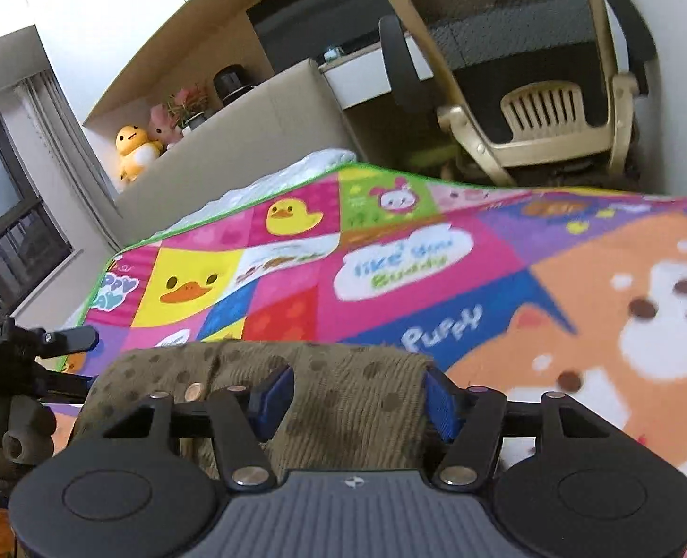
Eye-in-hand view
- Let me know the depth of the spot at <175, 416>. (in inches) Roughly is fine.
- 3 inches
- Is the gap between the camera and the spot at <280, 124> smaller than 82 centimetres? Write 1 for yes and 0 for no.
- 0
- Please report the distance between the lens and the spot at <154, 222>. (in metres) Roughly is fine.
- 1.69 metres
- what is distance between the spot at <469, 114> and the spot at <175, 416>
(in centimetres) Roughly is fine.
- 84 centimetres
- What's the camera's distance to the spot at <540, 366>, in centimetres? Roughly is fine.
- 18 centimetres
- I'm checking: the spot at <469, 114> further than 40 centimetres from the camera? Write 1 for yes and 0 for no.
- 1
